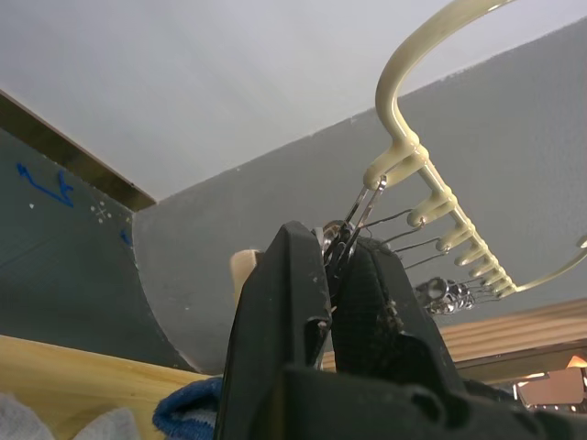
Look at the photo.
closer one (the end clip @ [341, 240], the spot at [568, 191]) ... the end clip @ [341, 240]
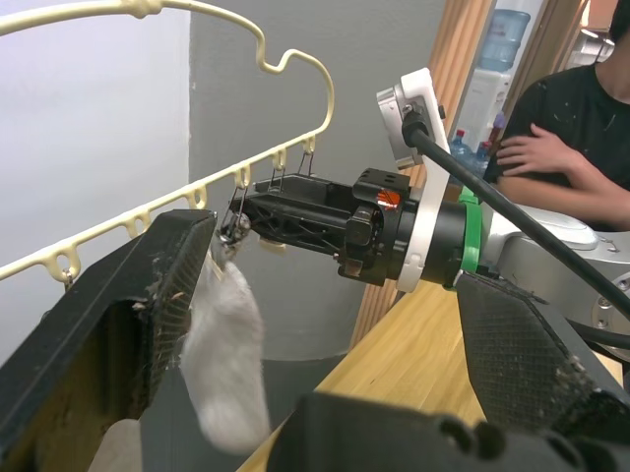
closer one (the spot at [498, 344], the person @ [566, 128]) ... the spot at [498, 344]
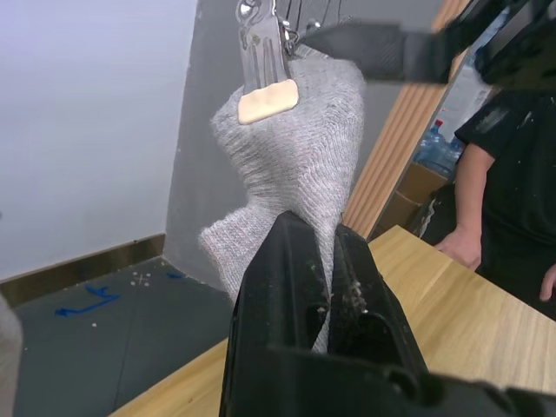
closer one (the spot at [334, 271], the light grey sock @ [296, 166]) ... the spot at [334, 271]
